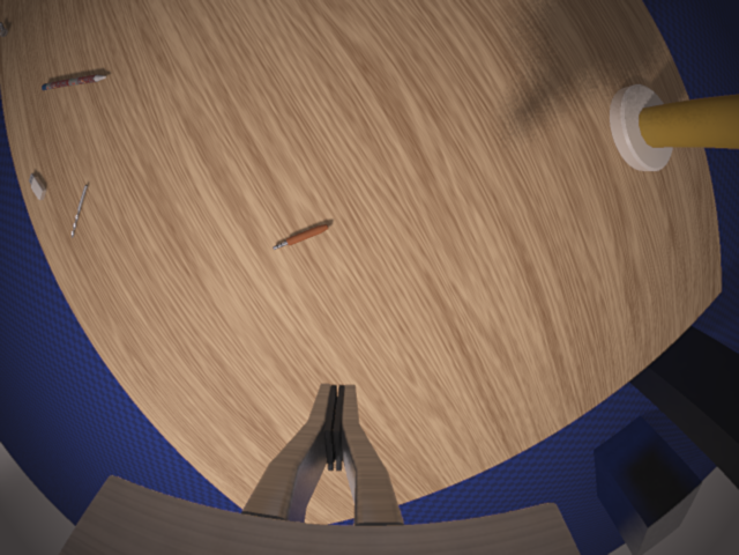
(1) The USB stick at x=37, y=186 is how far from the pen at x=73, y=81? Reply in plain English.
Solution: Estimated: 13.4 centimetres.
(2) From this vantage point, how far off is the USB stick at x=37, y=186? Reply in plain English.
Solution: That's 22.2 centimetres.
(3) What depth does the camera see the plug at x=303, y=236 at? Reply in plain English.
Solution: Looks like 24.6 centimetres.
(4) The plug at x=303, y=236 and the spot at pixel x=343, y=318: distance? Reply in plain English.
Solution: Around 7.9 centimetres.
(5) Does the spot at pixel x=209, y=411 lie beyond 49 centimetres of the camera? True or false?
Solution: false
